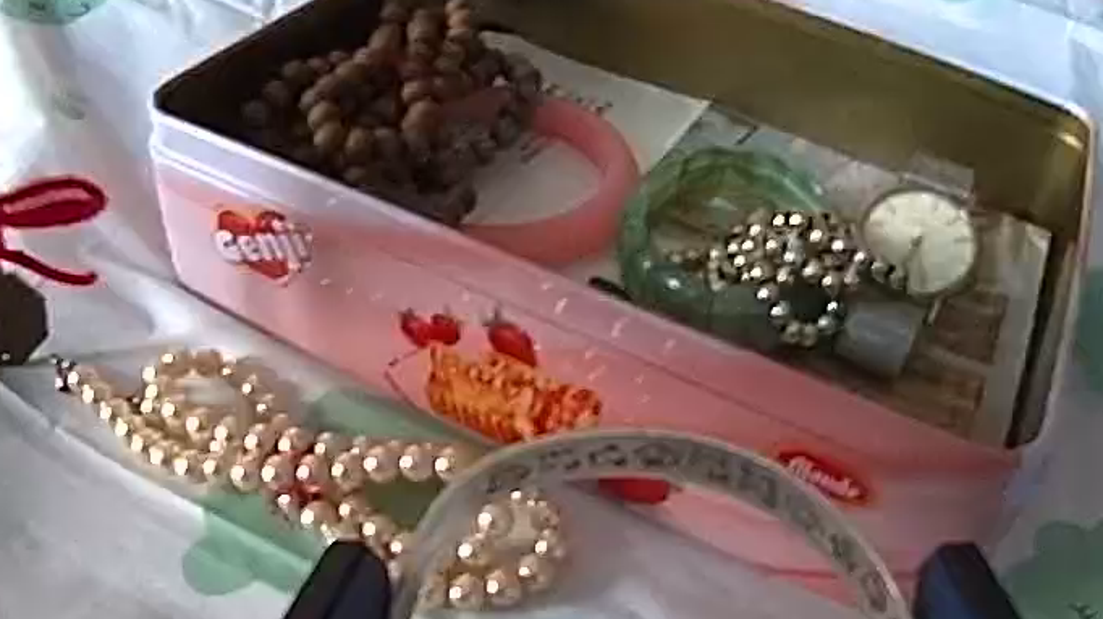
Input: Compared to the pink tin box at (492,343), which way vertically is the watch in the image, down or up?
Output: up
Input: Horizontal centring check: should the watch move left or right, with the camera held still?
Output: left
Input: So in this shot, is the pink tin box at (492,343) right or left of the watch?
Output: left
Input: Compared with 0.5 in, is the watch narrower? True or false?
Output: false
